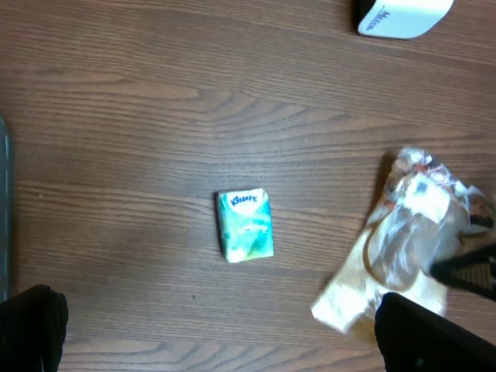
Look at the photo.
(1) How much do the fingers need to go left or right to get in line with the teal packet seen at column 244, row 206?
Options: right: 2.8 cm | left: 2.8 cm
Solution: right: 2.8 cm
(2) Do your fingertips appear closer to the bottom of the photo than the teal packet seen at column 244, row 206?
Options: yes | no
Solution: yes
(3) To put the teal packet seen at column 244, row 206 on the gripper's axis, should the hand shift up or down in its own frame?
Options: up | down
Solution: down
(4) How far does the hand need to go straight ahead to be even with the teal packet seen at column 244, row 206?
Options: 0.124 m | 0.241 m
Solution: 0.241 m
